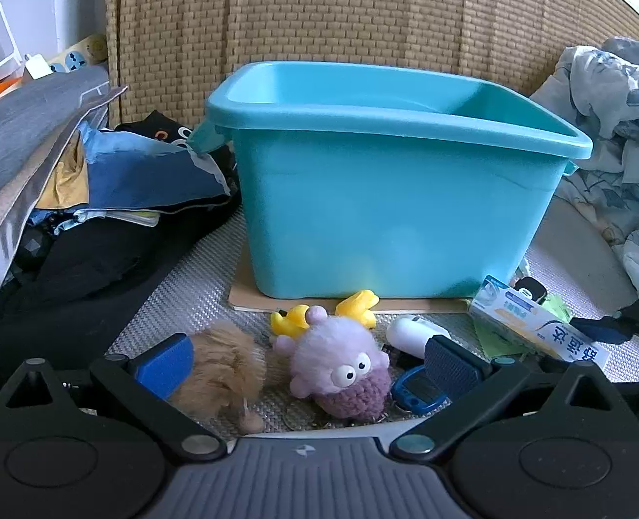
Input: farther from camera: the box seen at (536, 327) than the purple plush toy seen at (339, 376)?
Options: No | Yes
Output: Yes
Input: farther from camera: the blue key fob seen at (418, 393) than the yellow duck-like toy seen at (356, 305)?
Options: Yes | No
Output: No
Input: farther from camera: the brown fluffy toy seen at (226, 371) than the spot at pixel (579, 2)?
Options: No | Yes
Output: No
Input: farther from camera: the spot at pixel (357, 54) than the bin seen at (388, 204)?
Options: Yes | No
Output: Yes
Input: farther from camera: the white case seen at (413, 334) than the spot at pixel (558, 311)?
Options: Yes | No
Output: No
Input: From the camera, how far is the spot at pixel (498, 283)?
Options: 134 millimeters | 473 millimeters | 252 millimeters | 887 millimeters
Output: 252 millimeters
